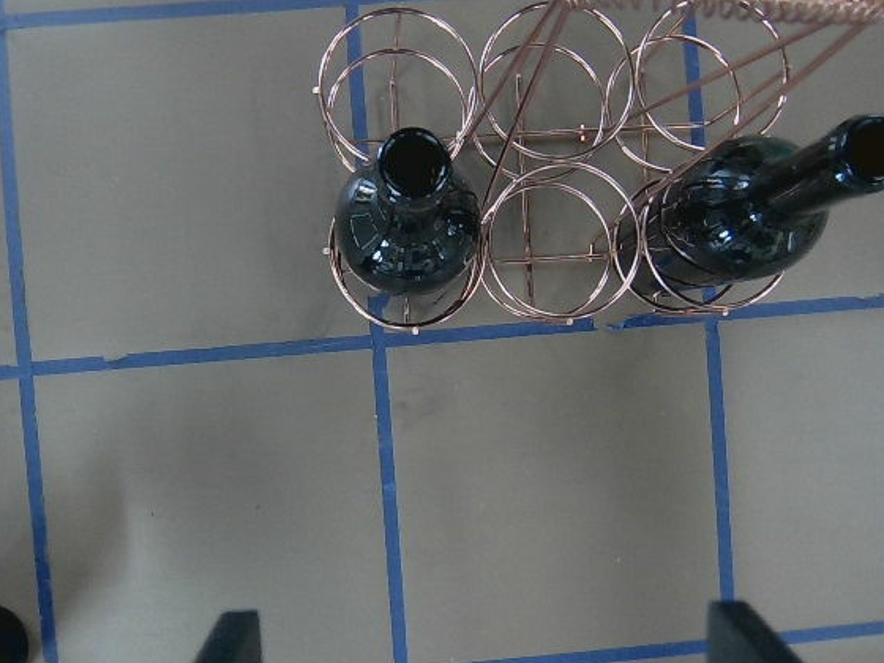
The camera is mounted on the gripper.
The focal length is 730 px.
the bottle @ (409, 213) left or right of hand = left
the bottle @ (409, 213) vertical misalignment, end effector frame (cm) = 10.1 up
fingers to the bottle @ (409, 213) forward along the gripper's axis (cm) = 13.4
